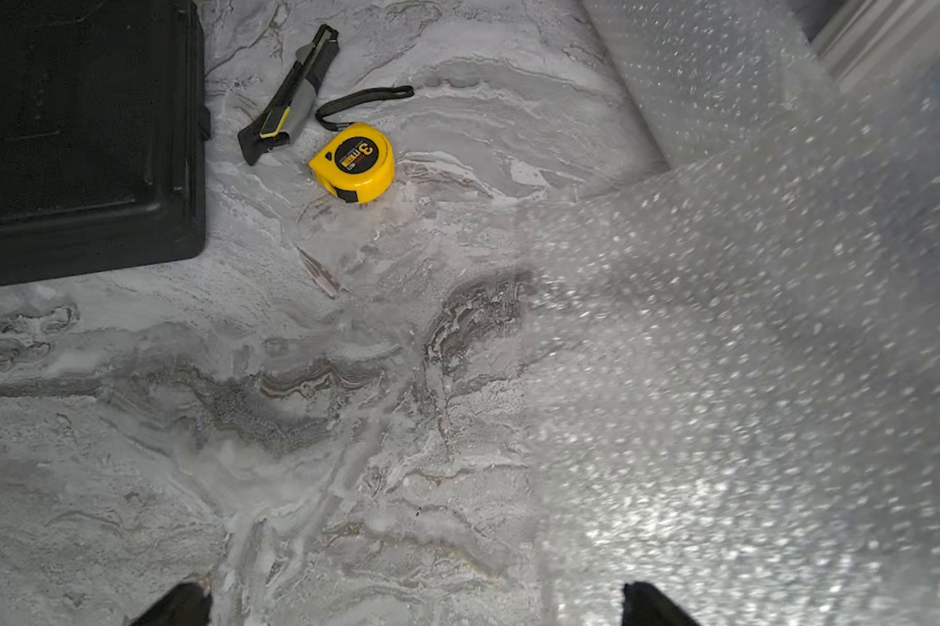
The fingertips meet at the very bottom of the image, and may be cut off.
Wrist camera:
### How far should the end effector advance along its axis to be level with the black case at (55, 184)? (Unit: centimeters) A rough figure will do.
approximately 26 cm

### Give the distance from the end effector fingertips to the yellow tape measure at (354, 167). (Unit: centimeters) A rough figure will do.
approximately 32 cm

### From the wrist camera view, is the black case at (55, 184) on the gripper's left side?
yes

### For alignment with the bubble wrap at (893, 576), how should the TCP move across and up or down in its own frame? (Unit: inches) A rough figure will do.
right by 12 in, down by 6 in

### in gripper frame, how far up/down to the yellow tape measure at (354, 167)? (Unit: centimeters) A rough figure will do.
up by 6 cm

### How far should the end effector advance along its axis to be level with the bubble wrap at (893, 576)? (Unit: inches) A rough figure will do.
approximately 5 in

